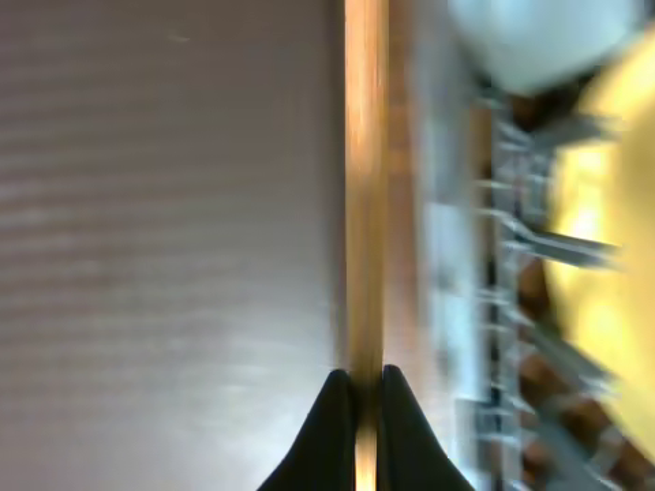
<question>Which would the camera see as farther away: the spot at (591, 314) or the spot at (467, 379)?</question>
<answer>spot at (591, 314)</answer>
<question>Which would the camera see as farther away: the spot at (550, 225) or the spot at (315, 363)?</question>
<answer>spot at (315, 363)</answer>
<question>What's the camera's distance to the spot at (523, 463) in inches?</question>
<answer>10.6</answer>
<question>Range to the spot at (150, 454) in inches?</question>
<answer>11.8</answer>
